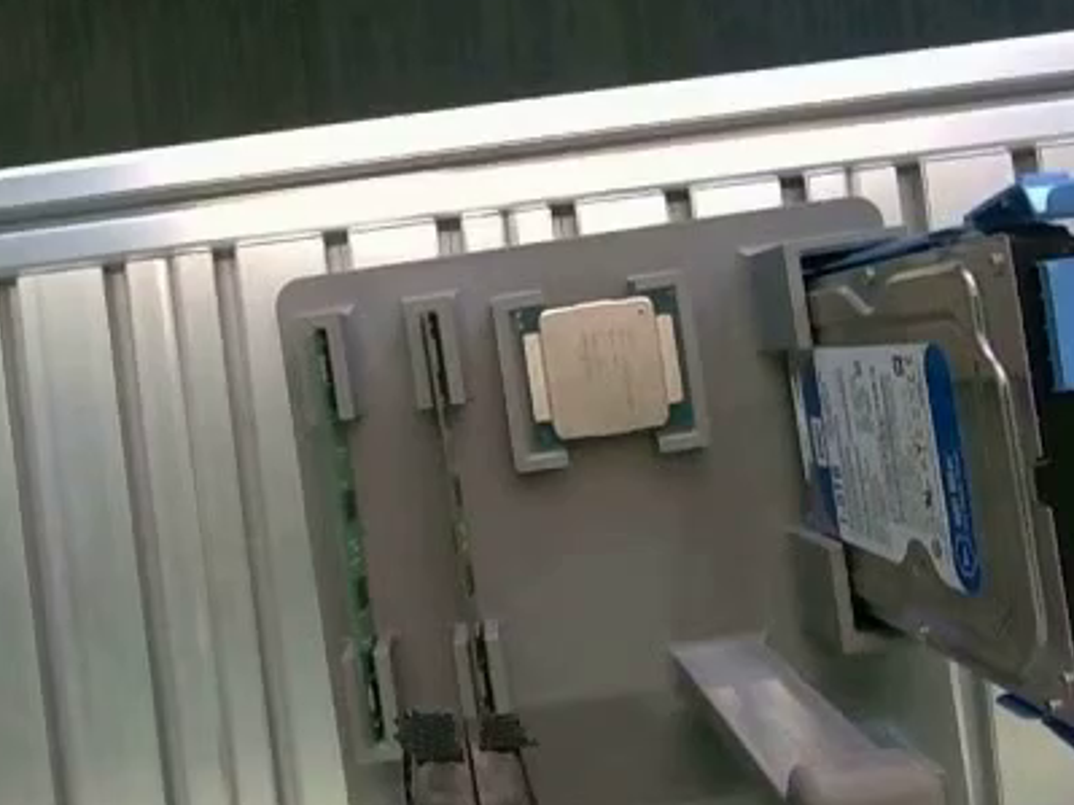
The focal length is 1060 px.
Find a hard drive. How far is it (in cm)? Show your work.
Location: (978, 367)
Endpoints: (962, 234), (1007, 689)
Apparent span = sqrt((1007 - 962)**2 + (689 - 234)**2) = 457 px
Real span ~ 10.2 cm
Depth = focal length * real span / apparent span = 1060 * 10.2 / 457 = 23.7 cm
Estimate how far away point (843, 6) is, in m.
1.22
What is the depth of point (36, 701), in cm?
37.4
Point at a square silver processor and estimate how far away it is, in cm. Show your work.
Location: (601, 359)
Endpoints: (528, 380), (677, 357)
Apparent span = sqrt((677 - 528)**2 + (380 - 357)**2) = 151 px
Real span ~ 4.9 cm
Depth = focal length * real span / apparent span = 1060 * 4.9 / 151 = 34.4 cm
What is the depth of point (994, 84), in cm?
36.6
